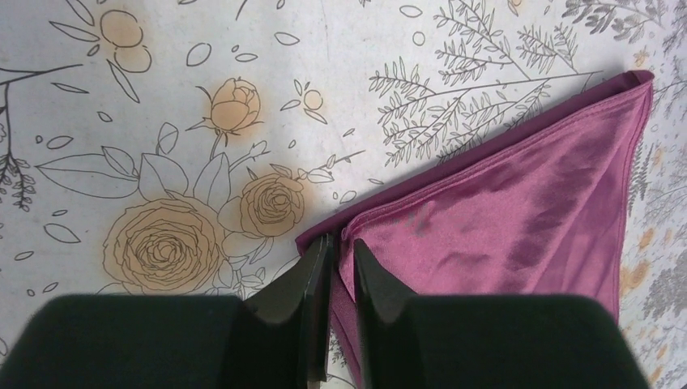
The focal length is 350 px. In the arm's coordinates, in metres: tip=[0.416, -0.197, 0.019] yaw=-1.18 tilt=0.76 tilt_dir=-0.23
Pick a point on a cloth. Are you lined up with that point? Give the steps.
Cloth: at (501, 223)
Where the gripper would land if it went straight down: (335, 238)
Error right in the picture ≈ 0.110 m
Error up in the picture ≈ -0.012 m (measured parallel to the ground, though from here the point appears above the landing spot)
Picture right, in the arm's axes = (cos(yaw), sin(yaw)) = (cos(-1.18), sin(-1.18)) = (0.381, -0.925)
Picture up, in the arm's axes = (-sin(yaw), cos(yaw)) = (0.925, 0.381)
Move = error right · picture right + error up · picture up = 0.110 · (0.381, -0.925) + (-0.012) · (0.925, 0.381) = (0.031, -0.106) m
Target = tip + move = (0.416, -0.197) + (0.031, -0.106) = (0.447, -0.303) m
Length of the move = √(0.031² + (-0.106)²) = 0.110 m
Lined up (within 0.02 m)? 0.110 ≥ 0.02, so no
